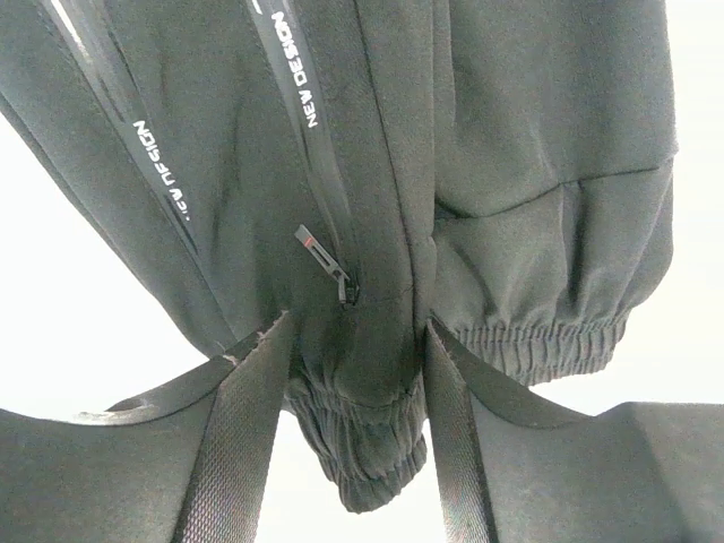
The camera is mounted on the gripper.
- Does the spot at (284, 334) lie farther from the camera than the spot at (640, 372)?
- No.
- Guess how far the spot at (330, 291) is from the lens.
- About 14.0 cm.
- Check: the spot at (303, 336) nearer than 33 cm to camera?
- Yes.
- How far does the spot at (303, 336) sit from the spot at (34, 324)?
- About 9.5 cm.
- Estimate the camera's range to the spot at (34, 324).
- About 15.3 cm.
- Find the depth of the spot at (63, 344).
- About 15.9 cm.
